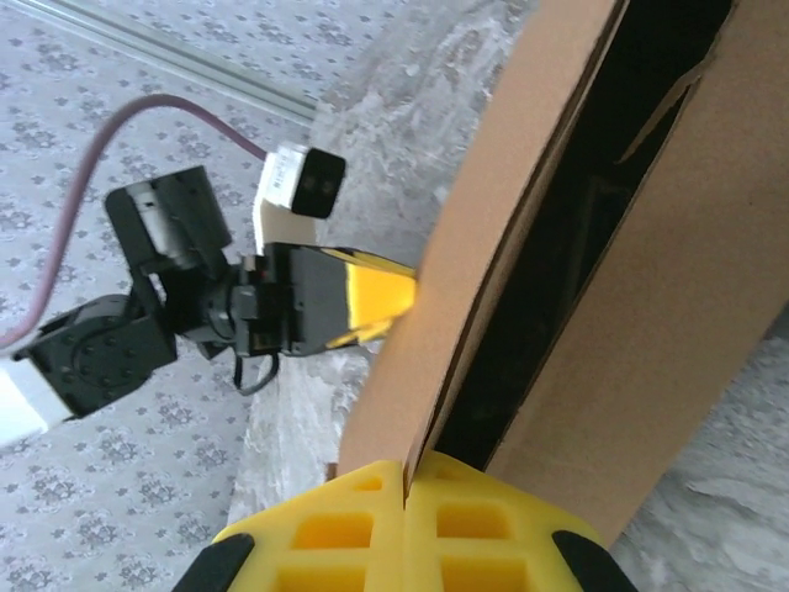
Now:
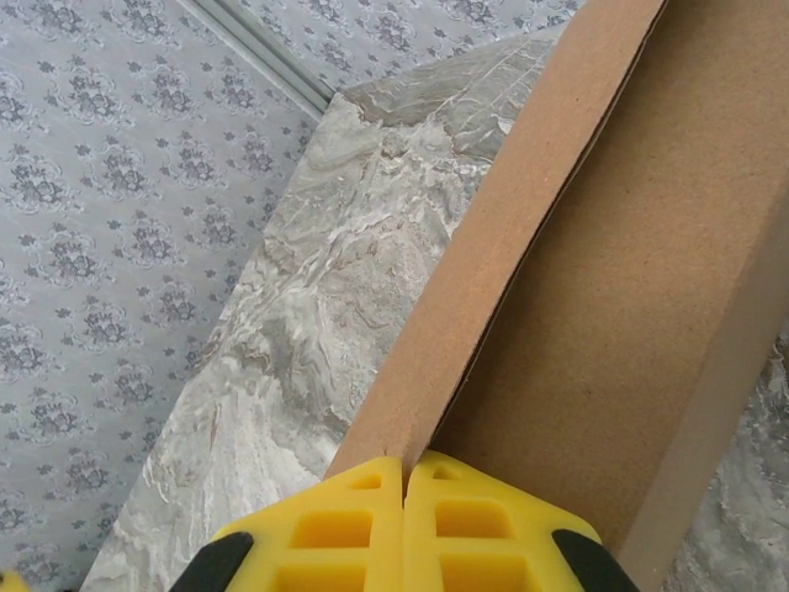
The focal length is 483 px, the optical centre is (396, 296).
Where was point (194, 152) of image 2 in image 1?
[223, 185]
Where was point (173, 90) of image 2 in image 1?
[194, 143]
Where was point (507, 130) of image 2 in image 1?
[412, 74]
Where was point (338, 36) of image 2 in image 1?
[299, 54]
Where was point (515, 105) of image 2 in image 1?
[415, 51]
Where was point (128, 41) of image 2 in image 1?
[152, 118]
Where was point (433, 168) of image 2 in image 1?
[374, 126]
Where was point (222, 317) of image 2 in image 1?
hidden
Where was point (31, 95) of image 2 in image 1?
[99, 180]
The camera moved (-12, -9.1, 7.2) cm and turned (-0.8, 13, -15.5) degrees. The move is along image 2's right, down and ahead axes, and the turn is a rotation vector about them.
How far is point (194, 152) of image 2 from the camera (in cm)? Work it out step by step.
In image 1: (223, 185)
Lens distortion: small
Corrected for the turn = (223, 185) rotated by (0.8, -13, 15.5) degrees = (130, 102)
Parallax in x = 130 - 194 = -64 px
Pixels from centre = 130 - 396 = -266 px
Depth = (focal length × move right - pixels from centre × move ahead) / parallax = (483 × (-12) - (-266) × 7.2) / (-64) = (-5796 - (-1915.2)) / (-64) = -3880.8 / (-64) = 60.6 cm
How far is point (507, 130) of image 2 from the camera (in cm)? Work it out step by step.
In image 1: (412, 74)
Lens distortion: small
Corrected for the turn = (412, 74) rotated by (0.8, -13, 15.5) degrees = (363, 63)
Parallax in x = 363 - 507 = -144 px
Pixels from centre = 363 - 396 = -33 px
Depth = (focal length × move right - pixels from centre × move ahead) / parallax = (483 × (-12) - (-33) × 7.2) / (-144) = (-5796 - (-237.6)) / (-144) = -5558.4 / (-144) = 38.6 cm
